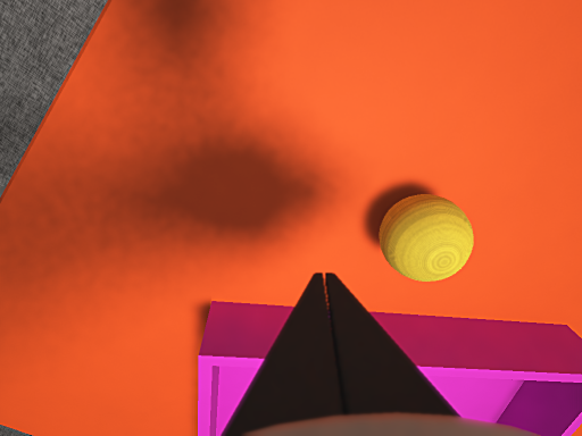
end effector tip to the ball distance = 6.1 cm
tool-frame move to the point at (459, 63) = Right by 6.5 cm / up by 5.9 cm / forward by 7.8 cm
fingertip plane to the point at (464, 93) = 7.8 cm
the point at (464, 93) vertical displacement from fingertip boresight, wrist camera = Up by 4.6 cm
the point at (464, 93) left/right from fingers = Right by 7.0 cm
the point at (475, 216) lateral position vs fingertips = Right by 9.3 cm
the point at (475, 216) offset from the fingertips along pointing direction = 7.8 cm
